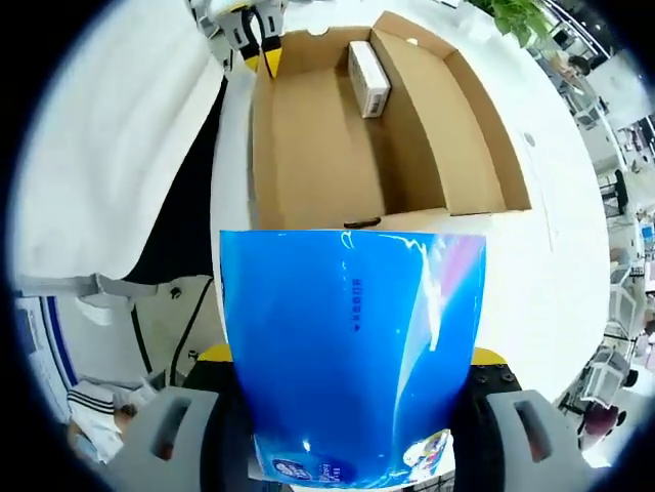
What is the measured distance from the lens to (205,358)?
0.08 meters

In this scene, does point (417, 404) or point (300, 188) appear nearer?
point (417, 404)

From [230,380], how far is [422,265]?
7.9 centimetres

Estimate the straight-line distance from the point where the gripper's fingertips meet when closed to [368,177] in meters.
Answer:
0.20

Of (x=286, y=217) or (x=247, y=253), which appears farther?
(x=286, y=217)

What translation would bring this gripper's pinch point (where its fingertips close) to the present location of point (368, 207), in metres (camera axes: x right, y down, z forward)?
(0.022, -0.106, 0.129)

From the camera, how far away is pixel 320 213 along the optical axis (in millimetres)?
253

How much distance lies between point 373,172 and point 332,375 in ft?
0.80

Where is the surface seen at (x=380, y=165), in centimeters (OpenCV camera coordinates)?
(4.9, -10.6, 25.6)

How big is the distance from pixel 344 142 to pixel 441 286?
0.833ft

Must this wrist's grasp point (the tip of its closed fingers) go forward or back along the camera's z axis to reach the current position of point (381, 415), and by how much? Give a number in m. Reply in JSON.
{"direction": "back", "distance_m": 0.070}

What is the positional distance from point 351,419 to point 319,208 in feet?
0.74

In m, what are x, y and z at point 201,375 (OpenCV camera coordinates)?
(-0.056, 0.050, 0.062)

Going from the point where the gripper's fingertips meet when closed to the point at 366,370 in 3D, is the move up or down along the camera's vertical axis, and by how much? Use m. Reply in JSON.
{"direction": "up", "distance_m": 0.018}

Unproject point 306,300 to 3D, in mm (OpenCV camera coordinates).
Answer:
(-10, 14, 59)

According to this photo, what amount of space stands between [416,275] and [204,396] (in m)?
0.08

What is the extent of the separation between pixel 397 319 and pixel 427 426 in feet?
0.16

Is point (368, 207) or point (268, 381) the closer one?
point (268, 381)

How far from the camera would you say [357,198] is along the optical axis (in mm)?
257

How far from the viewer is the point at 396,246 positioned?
0.199 ft

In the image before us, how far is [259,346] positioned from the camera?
59mm

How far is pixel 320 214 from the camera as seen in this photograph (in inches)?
9.94

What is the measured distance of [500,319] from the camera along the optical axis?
0.798 ft

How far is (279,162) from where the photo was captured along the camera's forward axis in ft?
0.84

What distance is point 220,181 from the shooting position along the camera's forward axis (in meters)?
0.26
